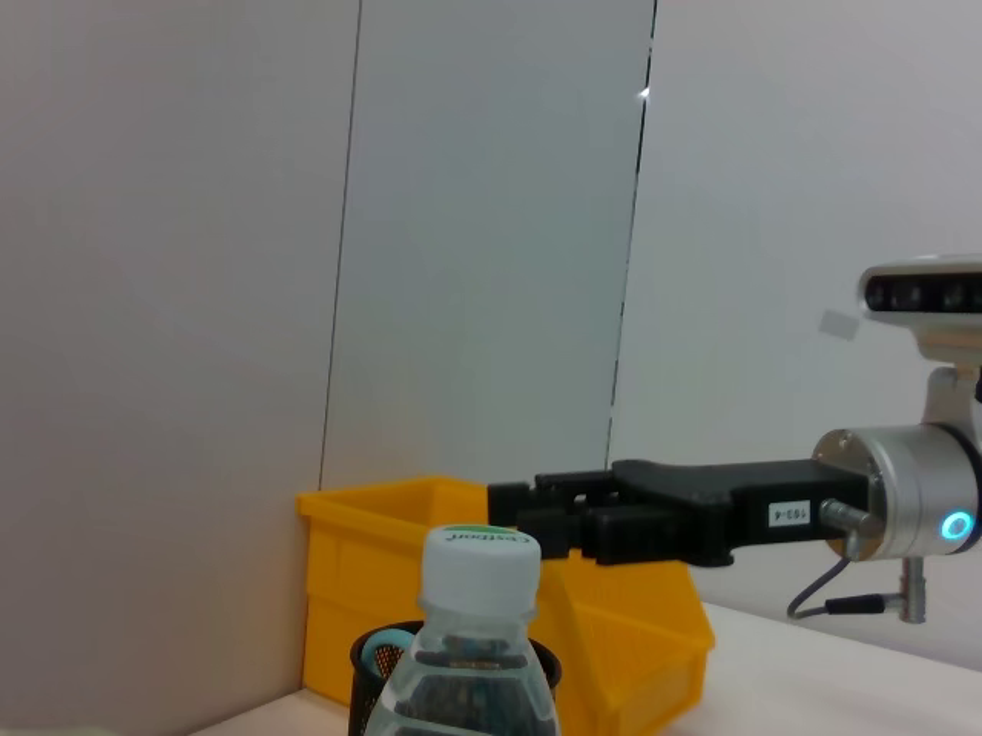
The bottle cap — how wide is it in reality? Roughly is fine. I'd estimate 31 millimeters.
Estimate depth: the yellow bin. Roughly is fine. Estimated at 573 millimeters.
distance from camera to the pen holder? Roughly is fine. It's 366 millimeters away.
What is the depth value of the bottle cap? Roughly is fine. The bottle cap sits about 235 millimeters away.
